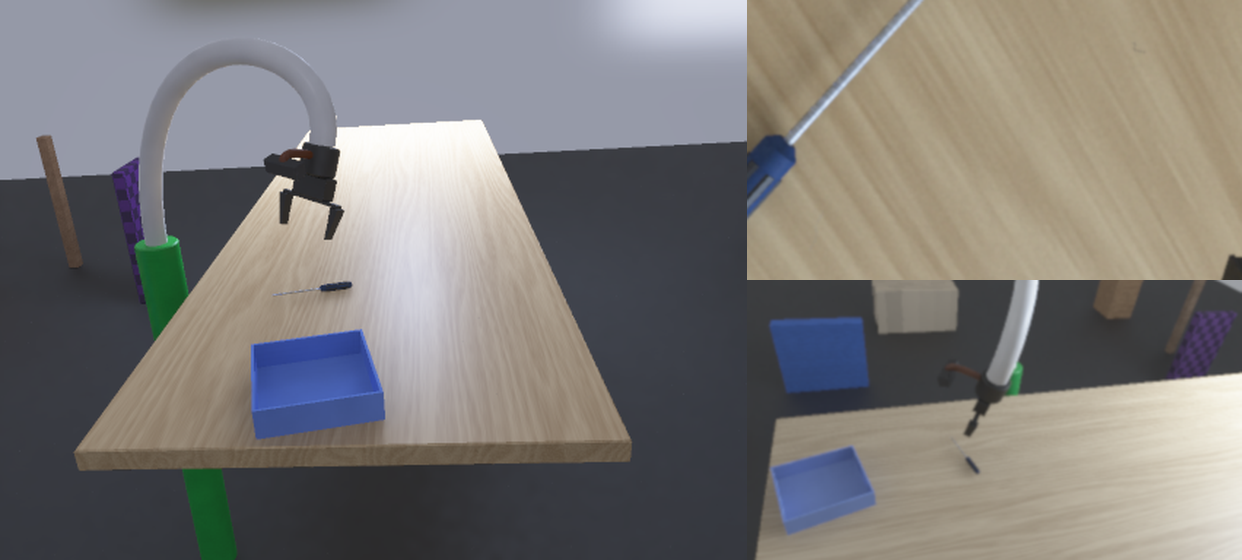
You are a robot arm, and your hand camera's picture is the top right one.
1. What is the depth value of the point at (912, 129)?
~227 millimetres
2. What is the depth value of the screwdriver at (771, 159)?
~205 millimetres
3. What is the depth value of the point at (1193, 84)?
~250 millimetres
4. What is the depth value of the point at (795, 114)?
~216 millimetres
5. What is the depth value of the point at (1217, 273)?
~269 millimetres
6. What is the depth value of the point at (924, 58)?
~223 millimetres
